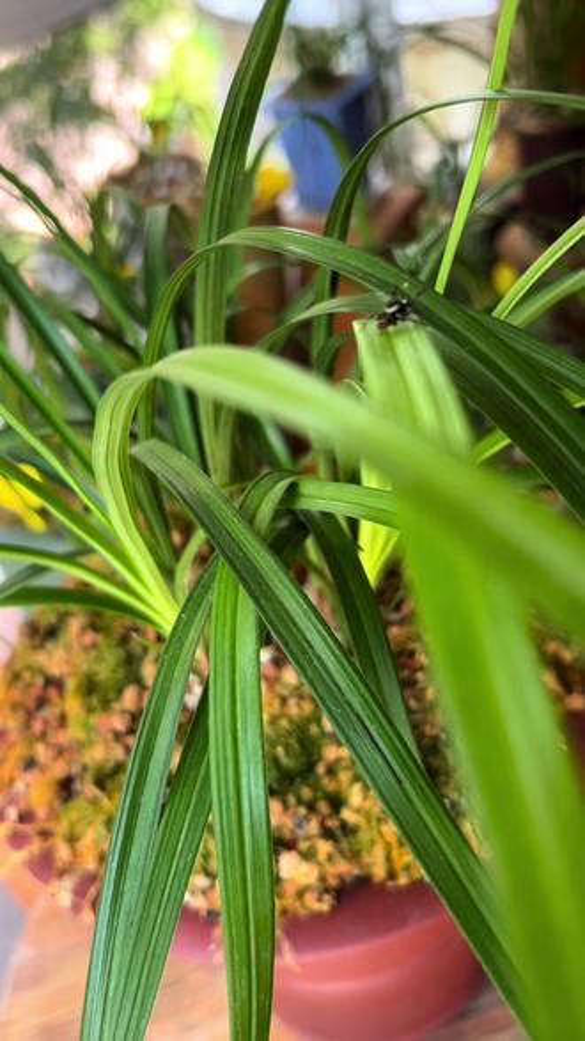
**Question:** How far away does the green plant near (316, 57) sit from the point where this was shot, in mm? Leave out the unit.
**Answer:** 1475

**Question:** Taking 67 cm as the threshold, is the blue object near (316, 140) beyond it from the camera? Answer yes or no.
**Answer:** yes

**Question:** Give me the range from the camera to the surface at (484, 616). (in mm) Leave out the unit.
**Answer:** 655

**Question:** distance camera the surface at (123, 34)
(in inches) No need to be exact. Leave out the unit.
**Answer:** 55

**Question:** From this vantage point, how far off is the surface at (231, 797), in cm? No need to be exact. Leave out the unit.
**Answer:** 81

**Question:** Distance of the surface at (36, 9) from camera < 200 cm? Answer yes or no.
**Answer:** yes

